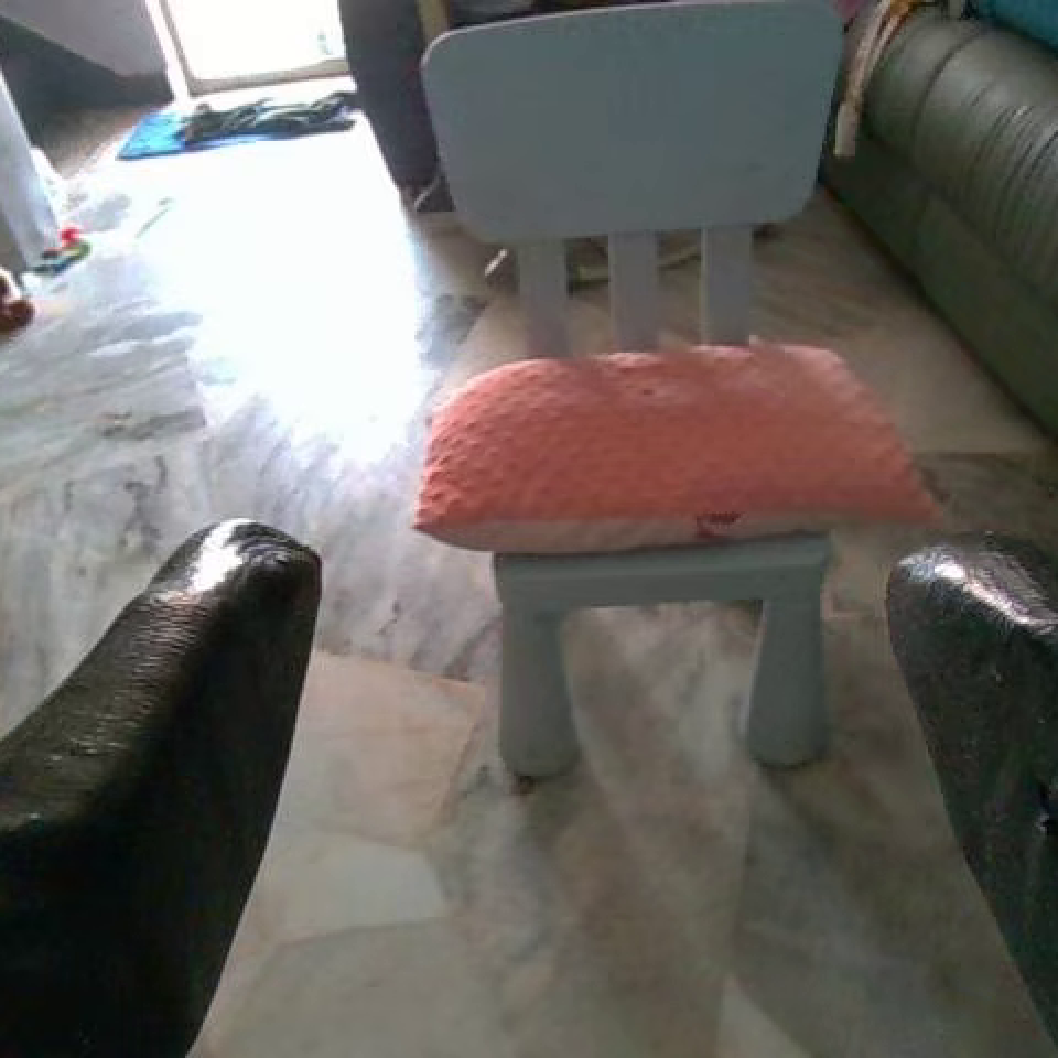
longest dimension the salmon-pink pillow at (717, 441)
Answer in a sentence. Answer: The longest visible dimension of the salmon-pink pillow at (717, 441) is 0.405m.
